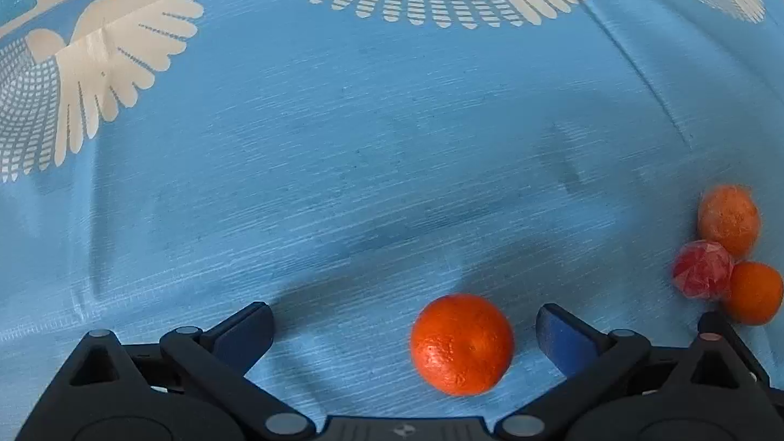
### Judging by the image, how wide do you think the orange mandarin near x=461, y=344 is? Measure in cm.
That'd be about 3.5 centimetres.

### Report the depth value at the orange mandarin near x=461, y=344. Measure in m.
Looks like 0.124 metres.

